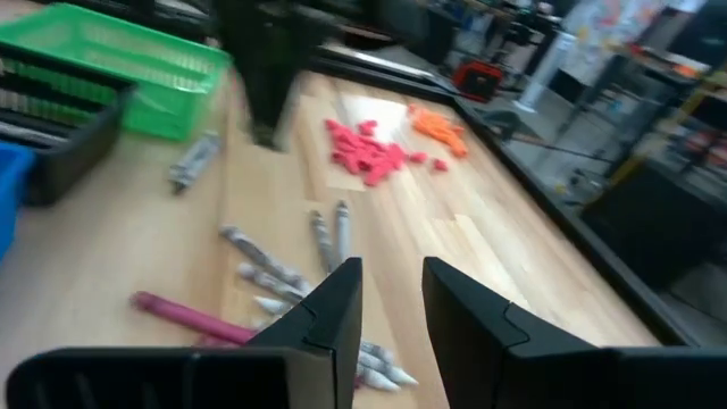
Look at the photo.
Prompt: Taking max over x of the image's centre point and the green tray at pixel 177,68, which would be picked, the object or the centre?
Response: The centre

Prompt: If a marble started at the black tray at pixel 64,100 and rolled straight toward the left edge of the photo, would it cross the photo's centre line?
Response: No

